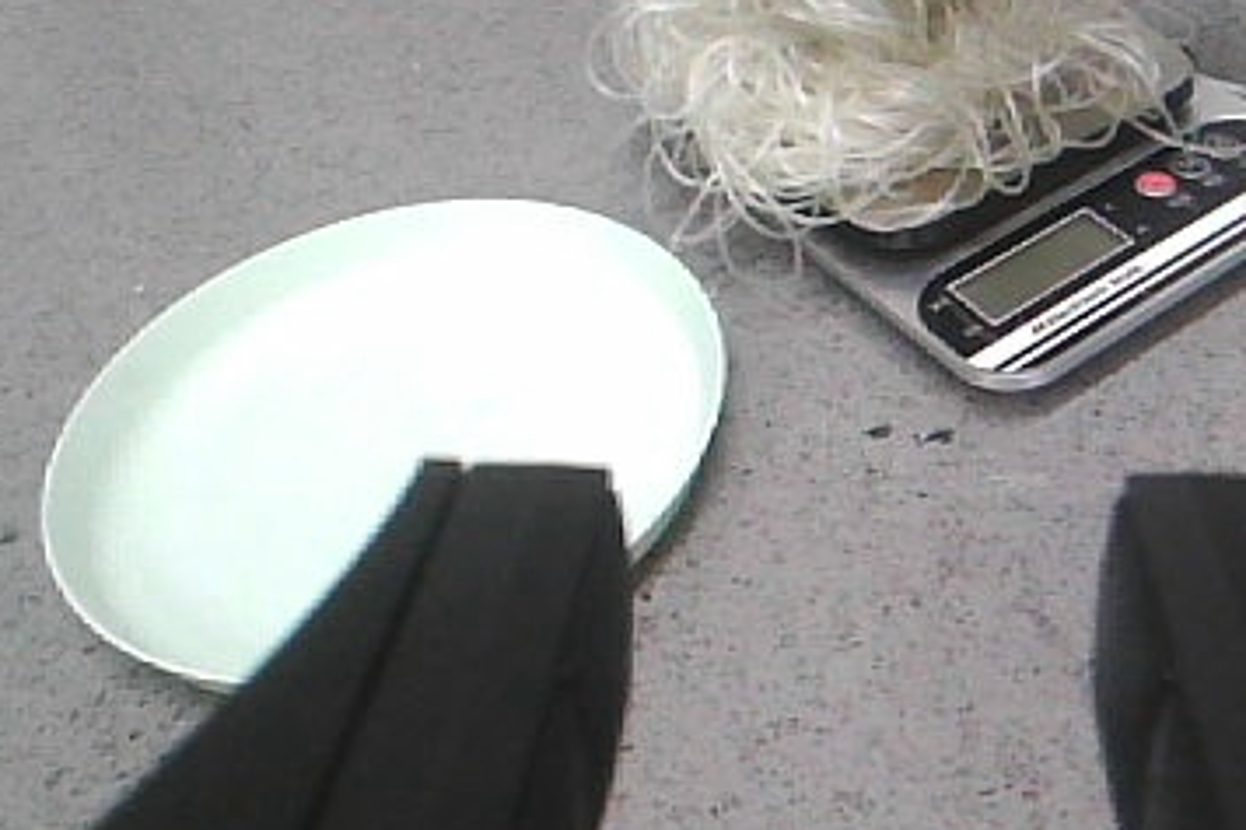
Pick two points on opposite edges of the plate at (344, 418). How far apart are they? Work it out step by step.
Actual span ≈ 18.3 cm
Edges: (39, 534), (720, 317)
Span in the image = √((720 - 39)² + (534 - 317)²) = 715 px
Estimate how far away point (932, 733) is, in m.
0.398
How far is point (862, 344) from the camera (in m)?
0.503
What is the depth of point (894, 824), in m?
0.380
